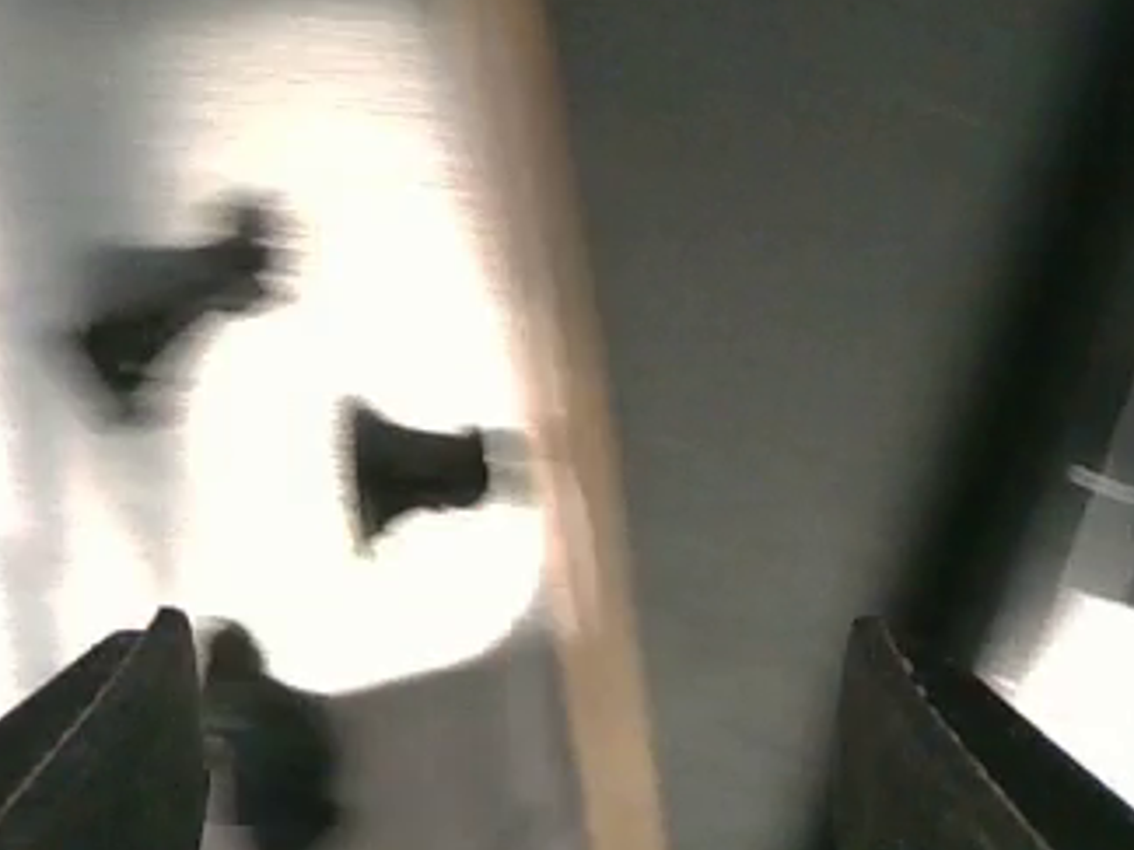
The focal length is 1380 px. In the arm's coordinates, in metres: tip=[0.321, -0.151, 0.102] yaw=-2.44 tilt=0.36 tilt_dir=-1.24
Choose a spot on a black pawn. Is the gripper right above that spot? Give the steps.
Black pawn: at (414, 470)
Spot straight below the gripper: (437, 396)
Gap right in the image ≈ -0.003 m
Gap up in the image ≈ -0.009 m
Image right, in the arm's axes = (cos(yaw), sin(yaw)) = (cos(-2.44), sin(-2.44)) = (-0.764, -0.645)
Image up, in the arm's axes = (-sin(yaw), cos(yaw)) = (0.645, -0.764)
Move = gap right * image right + gap up * image up = -0.003 * (-0.764, -0.645) + (-0.009) * (0.645, -0.764) = (-0.004, 0.009) m
Goal = tip + move = (0.321, -0.151) + (-0.004, 0.009) = (0.317, -0.142) m
Length of the move = sqrt((-0.004)^2 + 0.009^2) = 0.010 m
Lined up (within 0.02 m)? 0.010 < 0.02, so yes
